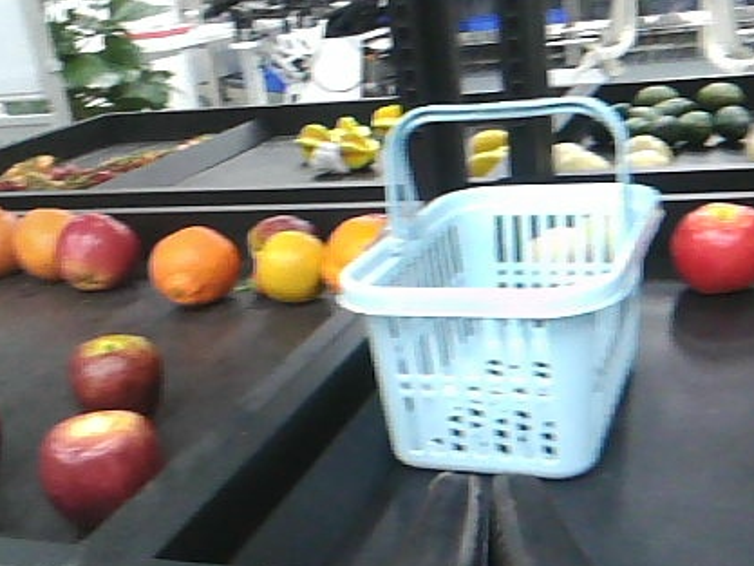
need width of the orange at (x=192, y=264)
(Unit: meters) Tell me briefly. Around 0.099 meters, I'd say.
Of the two, the basket at (x=458, y=304) and the orange at (x=192, y=264), which one is farther back? Tell me briefly. The orange is further.
